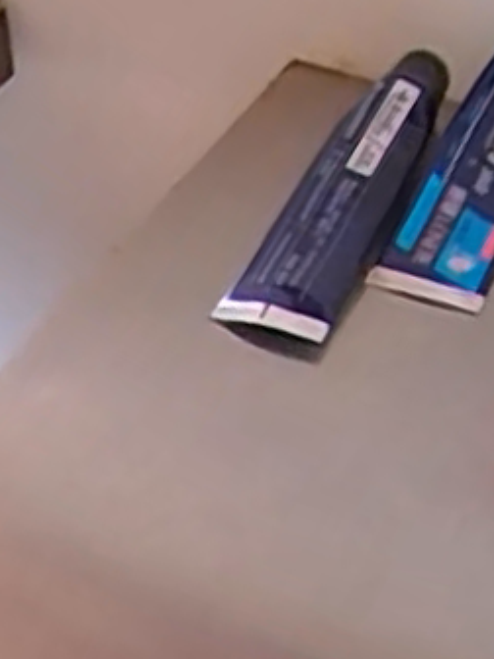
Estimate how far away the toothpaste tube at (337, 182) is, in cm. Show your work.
Edge pixels: (442, 59), (263, 331)
Actual size: about 14.8 cm
Apparent size = sqrt((442 - 263)^2 + (331 - 59)^2) = 326 px
Focal length: about 1250 px
Distance from the camera = focal length * actual size / apparent size = 1250 * 14.8 / 326 = 56.7 cm
